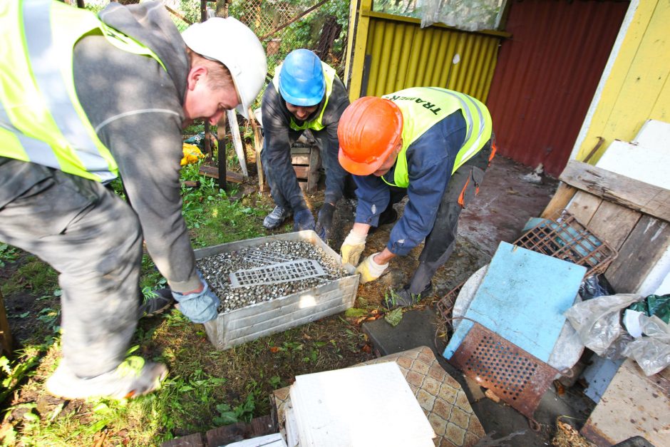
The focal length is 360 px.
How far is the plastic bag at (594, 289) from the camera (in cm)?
249.2
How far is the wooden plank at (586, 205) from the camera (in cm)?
275.6
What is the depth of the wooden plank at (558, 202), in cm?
293.4
